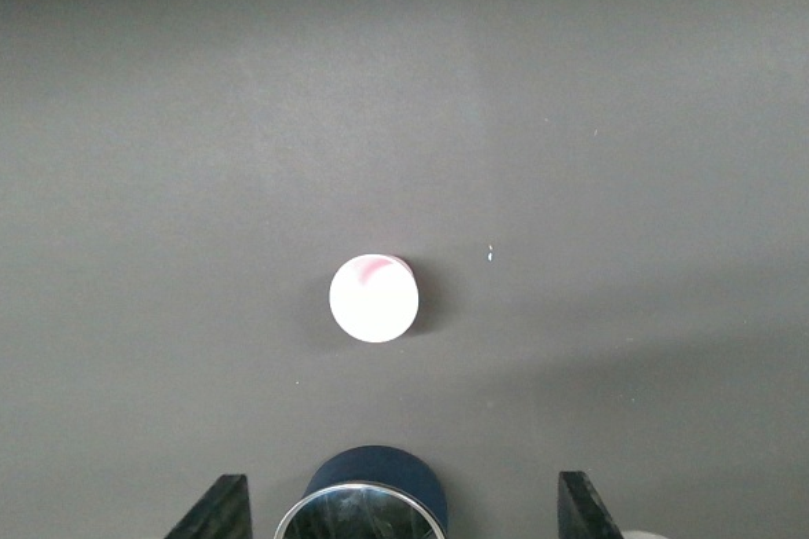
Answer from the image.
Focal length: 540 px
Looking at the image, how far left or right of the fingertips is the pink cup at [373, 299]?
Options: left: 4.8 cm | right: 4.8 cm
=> left: 4.8 cm
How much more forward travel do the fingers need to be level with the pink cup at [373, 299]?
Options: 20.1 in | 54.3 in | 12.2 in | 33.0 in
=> 12.2 in
